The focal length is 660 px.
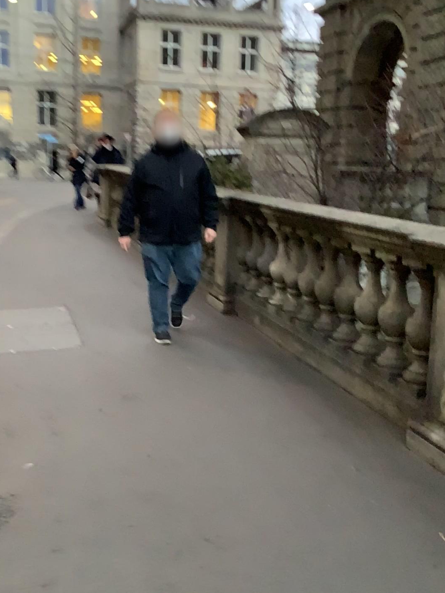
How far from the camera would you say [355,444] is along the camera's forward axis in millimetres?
3355

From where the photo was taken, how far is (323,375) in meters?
4.33

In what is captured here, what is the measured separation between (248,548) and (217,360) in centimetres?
225

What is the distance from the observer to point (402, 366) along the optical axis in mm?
3675

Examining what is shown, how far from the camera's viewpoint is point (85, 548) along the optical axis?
2.45m

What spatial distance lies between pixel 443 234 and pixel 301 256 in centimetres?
176

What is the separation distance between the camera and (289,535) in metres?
2.56

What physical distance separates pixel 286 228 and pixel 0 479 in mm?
2815

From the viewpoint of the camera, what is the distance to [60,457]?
3127 millimetres

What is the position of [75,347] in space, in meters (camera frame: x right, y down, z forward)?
(-1.08, 0.37, 4.84)

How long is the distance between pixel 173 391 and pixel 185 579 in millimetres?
1768

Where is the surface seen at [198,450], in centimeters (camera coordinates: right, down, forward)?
(-12, 75, 323)

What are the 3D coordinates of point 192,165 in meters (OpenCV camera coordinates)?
(-0.23, -0.97, 4.90)

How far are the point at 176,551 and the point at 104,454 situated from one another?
851 mm

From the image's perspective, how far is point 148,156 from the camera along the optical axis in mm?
4841

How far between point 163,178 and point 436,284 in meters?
2.34

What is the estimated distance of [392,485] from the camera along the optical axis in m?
2.95

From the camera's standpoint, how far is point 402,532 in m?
2.60
